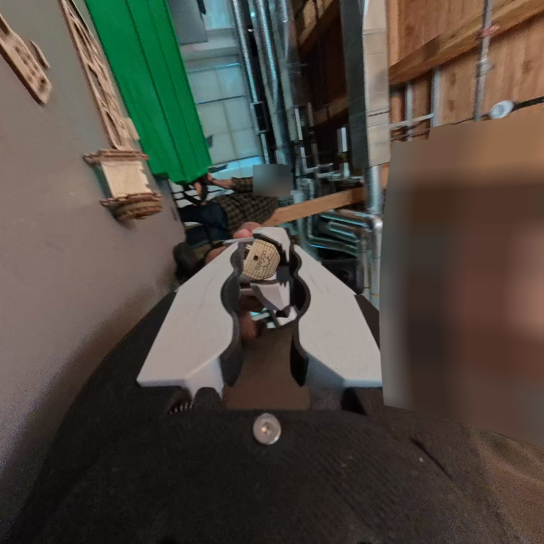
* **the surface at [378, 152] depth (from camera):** 253.0 cm
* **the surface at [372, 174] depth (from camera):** 263.4 cm
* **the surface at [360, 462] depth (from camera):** 4.6 cm
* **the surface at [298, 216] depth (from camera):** 303.7 cm
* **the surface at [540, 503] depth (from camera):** 17.8 cm
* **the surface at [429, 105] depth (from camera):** 256.5 cm
